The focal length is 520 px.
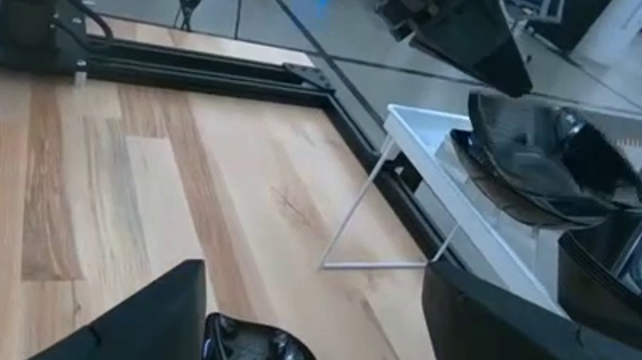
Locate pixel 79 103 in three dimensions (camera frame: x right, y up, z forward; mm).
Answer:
(-249, 80, 516)

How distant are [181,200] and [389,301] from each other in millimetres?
202

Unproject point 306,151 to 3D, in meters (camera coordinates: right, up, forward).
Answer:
(-0.018, 0.033, 0.610)

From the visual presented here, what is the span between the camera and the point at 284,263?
443 mm

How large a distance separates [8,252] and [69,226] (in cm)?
5.0

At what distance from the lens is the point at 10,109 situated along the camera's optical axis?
0.466 metres

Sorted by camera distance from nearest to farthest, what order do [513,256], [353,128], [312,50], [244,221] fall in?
1. [513,256]
2. [244,221]
3. [353,128]
4. [312,50]

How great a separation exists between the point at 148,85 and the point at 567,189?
1.497 ft

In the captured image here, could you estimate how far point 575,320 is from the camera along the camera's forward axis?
249mm

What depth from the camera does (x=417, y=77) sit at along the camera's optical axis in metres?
3.730

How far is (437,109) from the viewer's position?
3.331m

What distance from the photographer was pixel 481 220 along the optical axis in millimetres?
298

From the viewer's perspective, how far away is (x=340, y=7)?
442.5 cm

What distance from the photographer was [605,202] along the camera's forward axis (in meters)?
0.310

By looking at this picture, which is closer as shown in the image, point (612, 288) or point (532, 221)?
point (612, 288)

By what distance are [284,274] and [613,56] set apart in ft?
17.438

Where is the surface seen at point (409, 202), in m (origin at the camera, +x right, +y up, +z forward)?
(0.093, -0.024, 0.574)

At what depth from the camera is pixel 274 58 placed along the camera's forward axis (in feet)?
2.532

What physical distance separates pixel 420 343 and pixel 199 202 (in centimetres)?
22.3

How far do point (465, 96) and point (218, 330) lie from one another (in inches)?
142.22

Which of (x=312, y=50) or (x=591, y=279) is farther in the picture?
(x=312, y=50)

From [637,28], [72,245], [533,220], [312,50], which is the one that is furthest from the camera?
[637,28]
